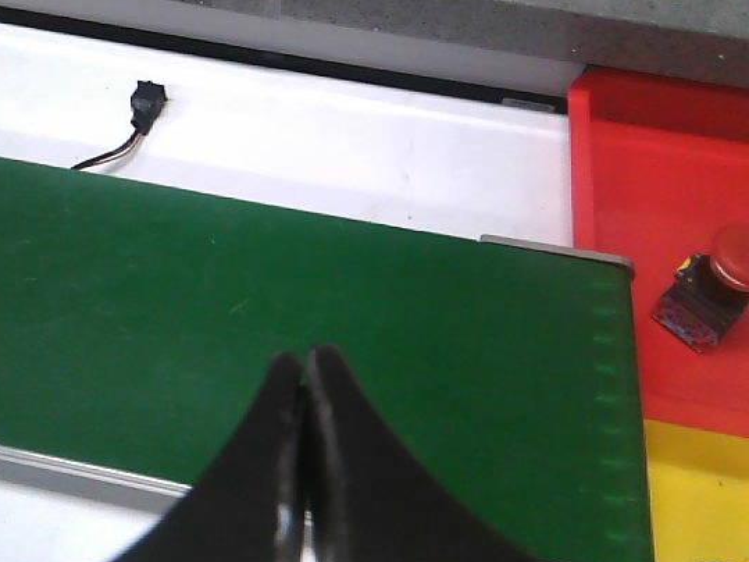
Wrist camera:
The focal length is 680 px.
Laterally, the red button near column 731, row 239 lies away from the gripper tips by 0.217 meters right.
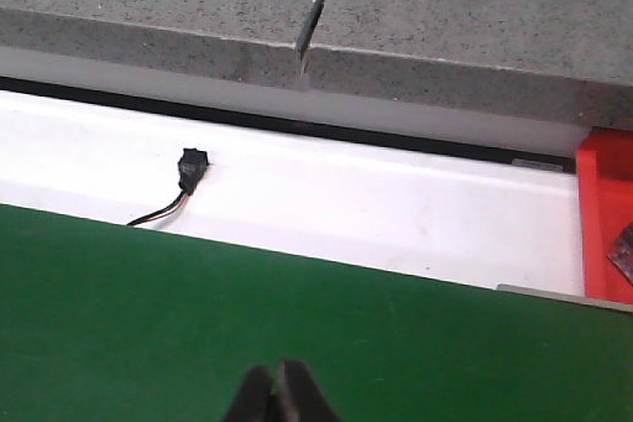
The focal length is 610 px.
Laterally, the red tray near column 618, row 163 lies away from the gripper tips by 0.254 meters right.
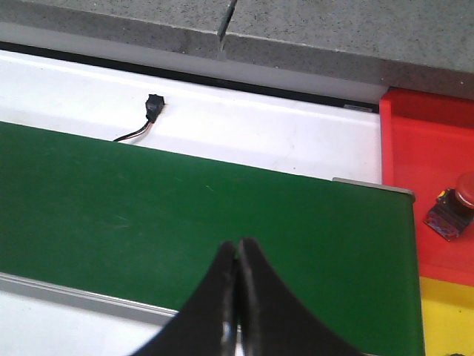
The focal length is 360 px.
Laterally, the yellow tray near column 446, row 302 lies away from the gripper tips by 0.202 meters right.
